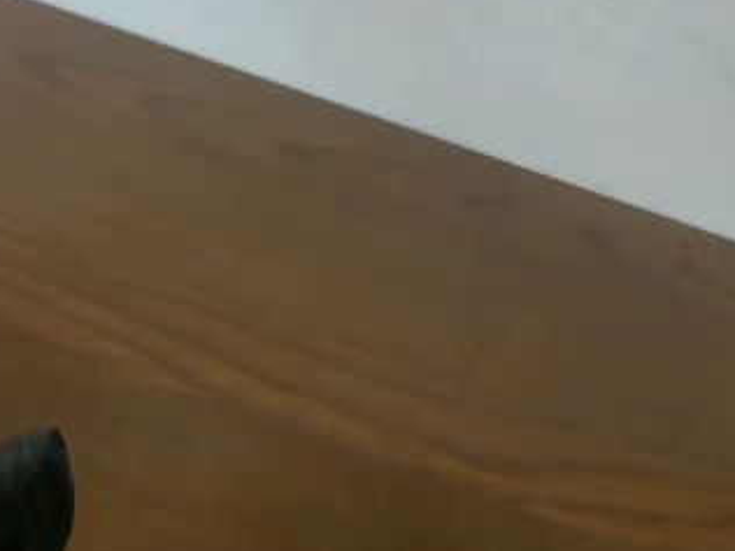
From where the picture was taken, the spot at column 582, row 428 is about 37.3 cm away.
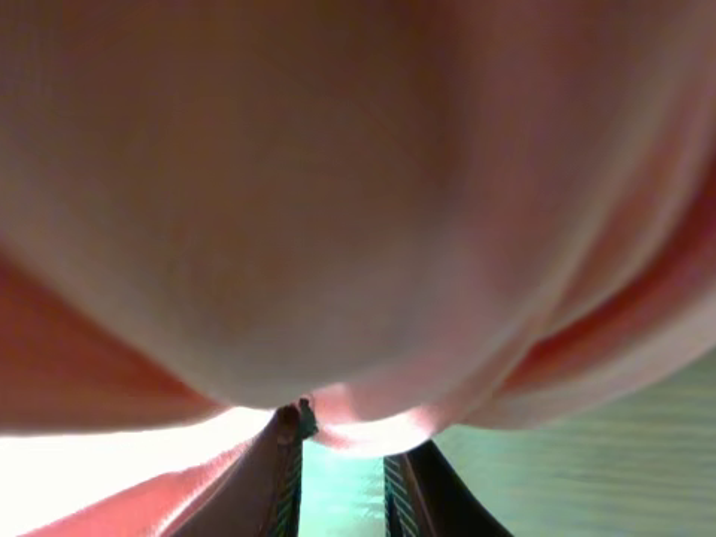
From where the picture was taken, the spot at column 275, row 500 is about 6.1 cm away.
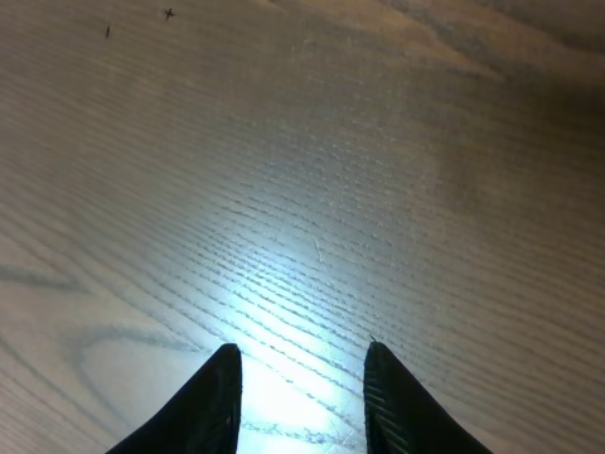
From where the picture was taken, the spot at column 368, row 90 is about 18.7 cm away.
